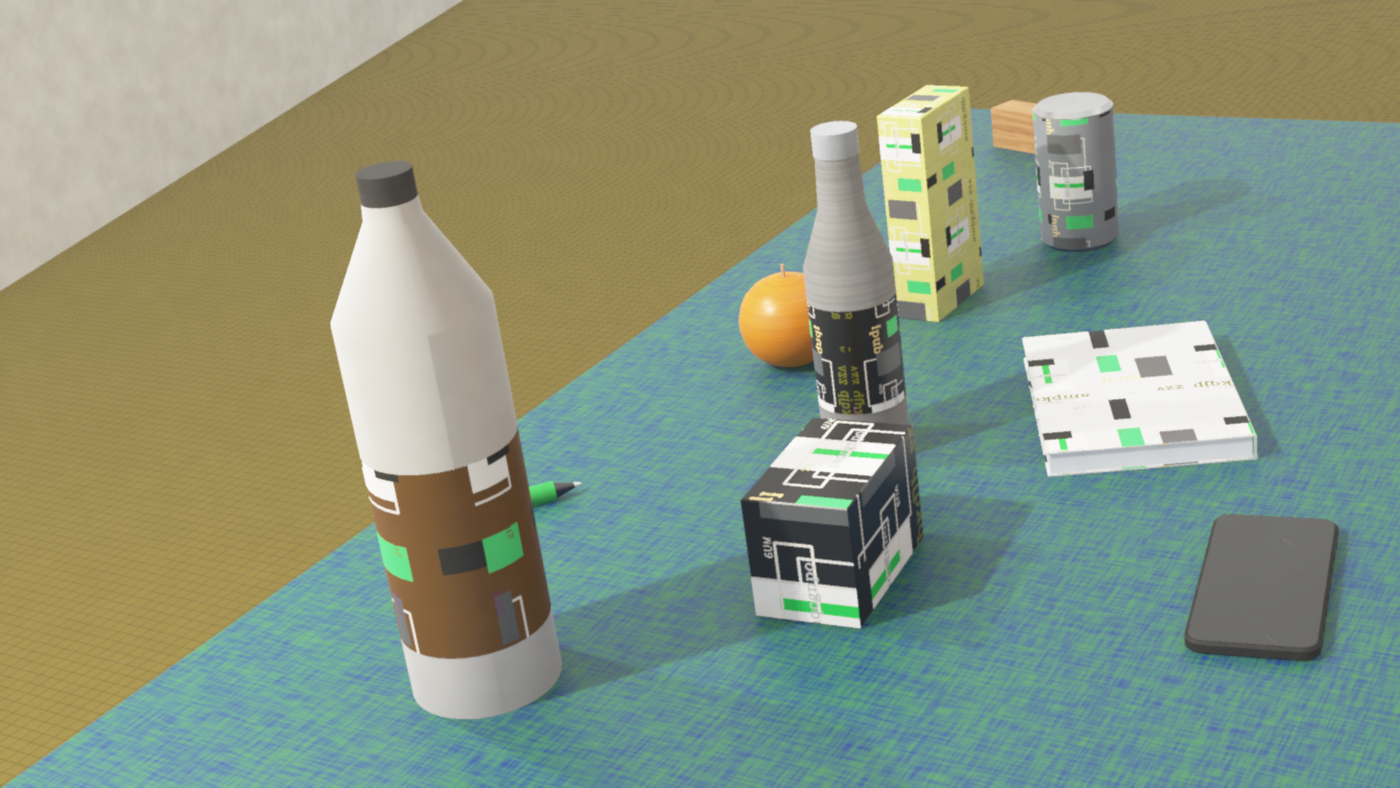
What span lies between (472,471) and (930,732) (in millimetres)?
280

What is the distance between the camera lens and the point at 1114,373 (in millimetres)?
1364

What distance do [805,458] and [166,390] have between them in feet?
8.157

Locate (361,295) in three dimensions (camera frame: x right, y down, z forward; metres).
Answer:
(-0.176, -0.051, 1.010)

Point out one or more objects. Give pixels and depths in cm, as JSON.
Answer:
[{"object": "bottle", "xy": [851, 291], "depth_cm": 126.7}]

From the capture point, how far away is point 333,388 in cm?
334.0

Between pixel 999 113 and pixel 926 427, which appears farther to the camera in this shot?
pixel 999 113

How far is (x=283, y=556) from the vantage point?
9.115ft

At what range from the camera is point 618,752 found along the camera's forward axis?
1.045m

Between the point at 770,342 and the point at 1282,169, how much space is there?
0.586m

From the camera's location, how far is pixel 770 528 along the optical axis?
1.125 m

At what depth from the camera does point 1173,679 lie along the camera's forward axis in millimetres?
1039

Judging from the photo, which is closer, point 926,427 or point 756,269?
point 926,427

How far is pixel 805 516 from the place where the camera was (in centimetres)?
111.1

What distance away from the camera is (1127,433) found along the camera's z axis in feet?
4.184

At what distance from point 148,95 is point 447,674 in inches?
149.49

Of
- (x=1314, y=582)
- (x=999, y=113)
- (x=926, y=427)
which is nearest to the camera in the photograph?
(x=1314, y=582)

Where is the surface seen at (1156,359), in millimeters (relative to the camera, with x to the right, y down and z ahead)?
(324, -24, 1376)
